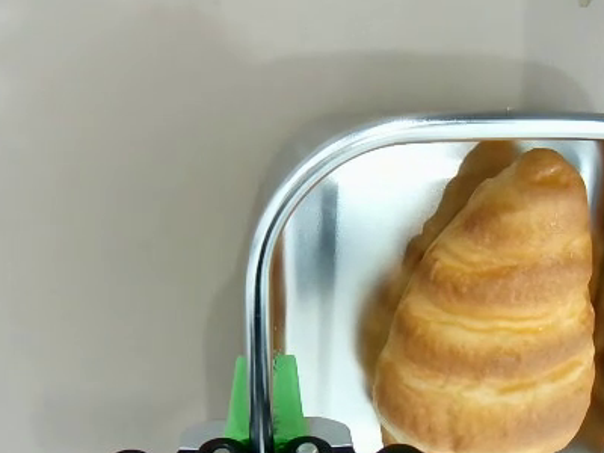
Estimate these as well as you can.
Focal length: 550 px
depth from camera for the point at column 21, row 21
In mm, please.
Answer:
Around 121 mm
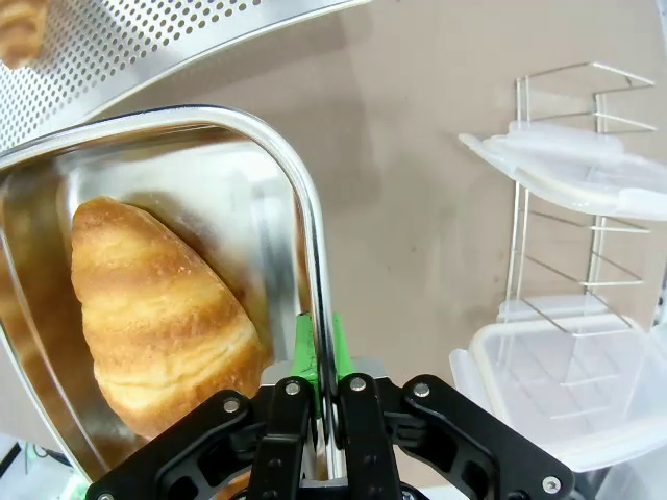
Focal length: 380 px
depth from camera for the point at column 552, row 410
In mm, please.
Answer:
Around 338 mm
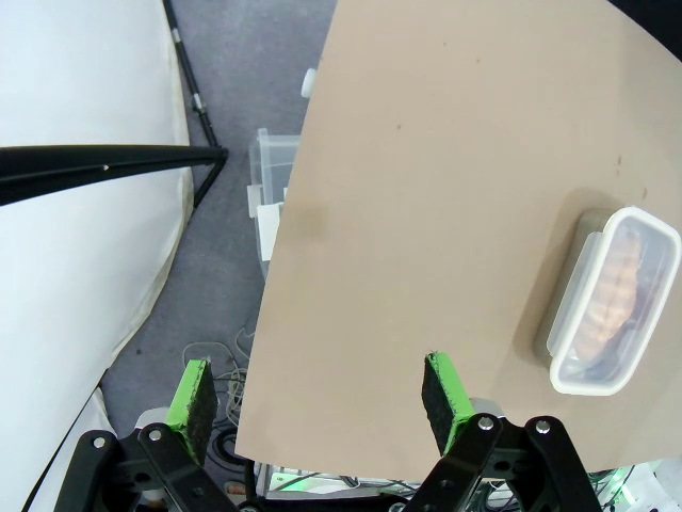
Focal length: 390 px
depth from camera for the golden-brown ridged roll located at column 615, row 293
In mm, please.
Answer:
Around 361 mm
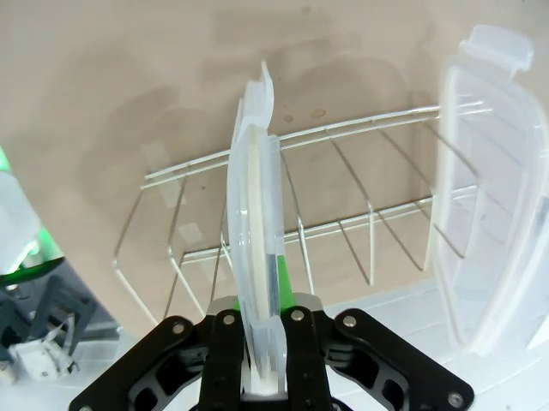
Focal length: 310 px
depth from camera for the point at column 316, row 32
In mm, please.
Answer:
Around 194 mm
